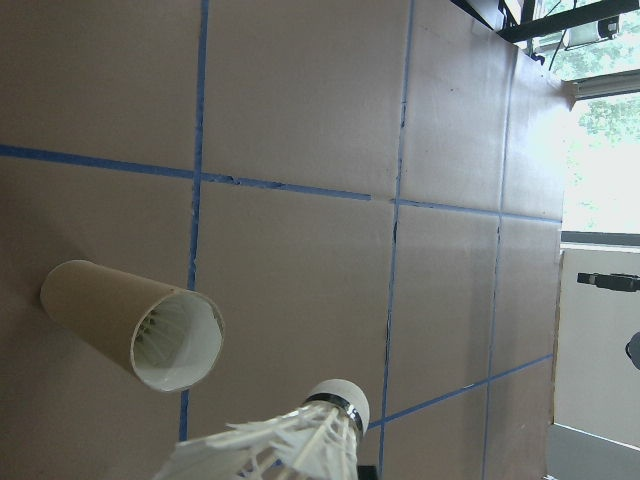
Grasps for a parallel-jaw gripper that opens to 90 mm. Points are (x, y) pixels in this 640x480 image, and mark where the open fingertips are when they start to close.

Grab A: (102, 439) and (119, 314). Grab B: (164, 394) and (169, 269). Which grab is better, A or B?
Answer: B

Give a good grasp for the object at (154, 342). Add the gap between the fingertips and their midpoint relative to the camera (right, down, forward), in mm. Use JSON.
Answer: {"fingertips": [[130, 394], [194, 276]], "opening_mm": 89, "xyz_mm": [-109, 59, 328]}

